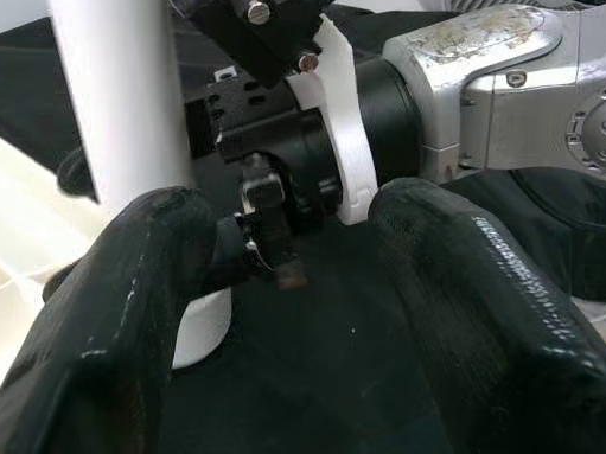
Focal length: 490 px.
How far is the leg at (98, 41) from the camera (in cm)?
17.1
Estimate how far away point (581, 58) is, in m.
0.163
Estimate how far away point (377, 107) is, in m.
0.170
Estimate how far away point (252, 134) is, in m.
0.164
